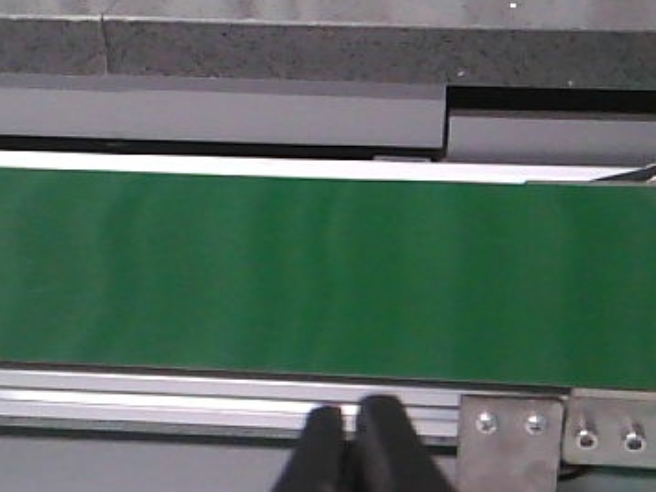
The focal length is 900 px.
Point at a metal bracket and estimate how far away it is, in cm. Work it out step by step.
Location: (509, 435)
Edges: (457, 471), (557, 477)
Size in the image = √((557 - 457)² + (477 - 471)²) = 100 px
True size ≈ 3.2 cm
Depth = focal length × true size / size in the image = 900 × 3.2 / 100 = 28.8 cm
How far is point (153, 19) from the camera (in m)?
0.549
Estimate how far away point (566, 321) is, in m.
0.319
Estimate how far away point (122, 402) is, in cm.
31.0
